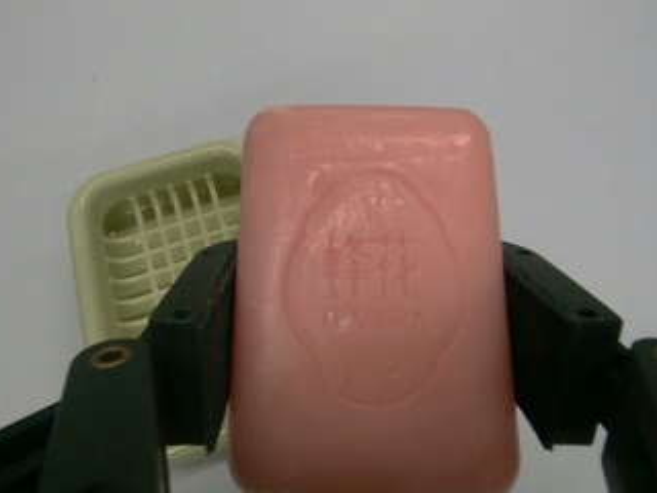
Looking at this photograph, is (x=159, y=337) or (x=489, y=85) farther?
(x=489, y=85)

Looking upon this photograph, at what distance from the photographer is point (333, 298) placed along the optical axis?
0.07 meters

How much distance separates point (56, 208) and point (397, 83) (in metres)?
0.19

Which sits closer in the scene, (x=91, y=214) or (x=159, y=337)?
(x=159, y=337)

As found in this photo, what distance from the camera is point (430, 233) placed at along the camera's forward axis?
0.07 metres

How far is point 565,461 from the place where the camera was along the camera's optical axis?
0.596 feet

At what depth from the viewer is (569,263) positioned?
0.22 metres

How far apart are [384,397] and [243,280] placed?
0.03m

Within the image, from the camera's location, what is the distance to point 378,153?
7.6 cm

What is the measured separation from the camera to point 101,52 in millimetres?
254

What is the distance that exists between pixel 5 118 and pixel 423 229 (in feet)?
0.85

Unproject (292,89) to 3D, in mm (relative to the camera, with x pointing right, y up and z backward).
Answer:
(-20, 88, -249)

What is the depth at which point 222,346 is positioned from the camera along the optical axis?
74 mm

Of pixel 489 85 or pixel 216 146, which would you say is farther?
pixel 489 85

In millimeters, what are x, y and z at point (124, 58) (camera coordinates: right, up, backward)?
(-119, 109, -253)

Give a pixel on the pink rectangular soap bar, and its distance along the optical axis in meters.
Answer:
(372, 298), 0.071 meters

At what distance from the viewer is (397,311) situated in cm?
7.1
